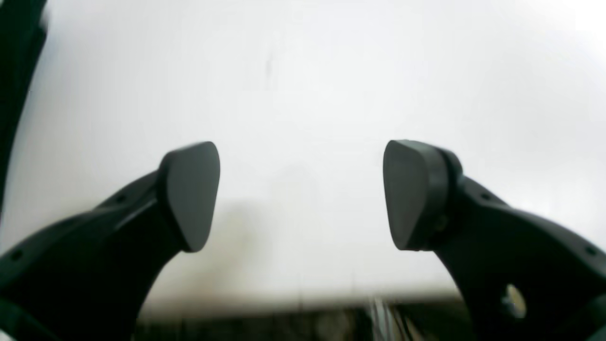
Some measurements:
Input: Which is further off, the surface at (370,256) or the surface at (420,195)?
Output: surface at (370,256)
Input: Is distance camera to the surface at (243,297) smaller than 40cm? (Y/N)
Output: Y
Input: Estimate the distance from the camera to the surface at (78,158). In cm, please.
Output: 21.1
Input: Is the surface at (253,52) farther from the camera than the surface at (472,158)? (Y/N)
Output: Y
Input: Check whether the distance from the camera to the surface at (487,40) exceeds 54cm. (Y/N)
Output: N
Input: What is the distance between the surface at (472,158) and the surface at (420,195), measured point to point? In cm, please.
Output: 16.8
